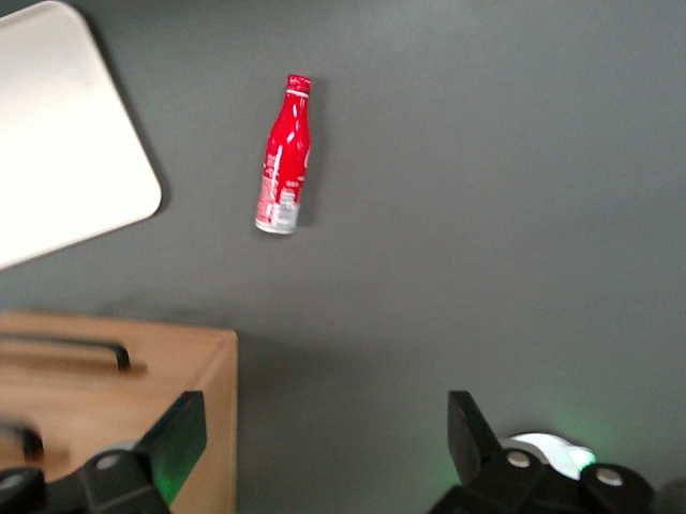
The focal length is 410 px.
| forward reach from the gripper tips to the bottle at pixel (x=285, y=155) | 35.1 cm |
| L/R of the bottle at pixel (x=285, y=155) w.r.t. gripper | Left |
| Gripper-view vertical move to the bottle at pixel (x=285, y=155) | Up |
